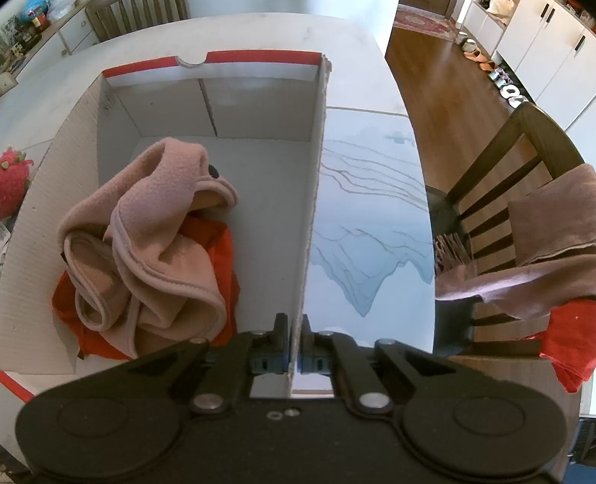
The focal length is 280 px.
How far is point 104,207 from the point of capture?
0.151m

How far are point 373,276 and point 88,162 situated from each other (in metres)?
0.274

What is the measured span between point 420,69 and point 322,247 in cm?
181.6

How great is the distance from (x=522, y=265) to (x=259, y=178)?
46.0 centimetres

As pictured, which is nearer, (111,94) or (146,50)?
(111,94)

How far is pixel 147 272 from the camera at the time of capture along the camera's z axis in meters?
0.144

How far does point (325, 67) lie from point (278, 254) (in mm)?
148

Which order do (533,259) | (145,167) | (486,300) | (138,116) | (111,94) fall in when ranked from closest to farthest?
(145,167) < (111,94) < (138,116) < (533,259) < (486,300)

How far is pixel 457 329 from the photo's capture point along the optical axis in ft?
1.701

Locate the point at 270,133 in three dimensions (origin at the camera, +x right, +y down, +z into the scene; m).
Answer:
(-0.026, -0.106, 0.261)

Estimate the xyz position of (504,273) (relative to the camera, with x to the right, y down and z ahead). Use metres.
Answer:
(0.352, 0.050, 0.383)

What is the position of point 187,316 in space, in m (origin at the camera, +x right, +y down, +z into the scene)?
(-0.077, 0.051, 0.179)

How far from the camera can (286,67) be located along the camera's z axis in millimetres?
186

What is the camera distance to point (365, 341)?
20.9 centimetres

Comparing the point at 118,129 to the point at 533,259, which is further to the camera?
the point at 533,259

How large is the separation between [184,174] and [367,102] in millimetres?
241

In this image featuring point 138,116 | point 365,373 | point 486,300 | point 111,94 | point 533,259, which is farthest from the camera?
point 486,300

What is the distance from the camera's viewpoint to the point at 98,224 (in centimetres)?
15.6

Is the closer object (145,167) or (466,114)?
(145,167)

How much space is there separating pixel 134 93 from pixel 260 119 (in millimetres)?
130

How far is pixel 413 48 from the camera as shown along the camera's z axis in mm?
1546

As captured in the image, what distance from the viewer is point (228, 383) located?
61mm

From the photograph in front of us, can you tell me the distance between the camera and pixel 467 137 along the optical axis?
1.236 meters
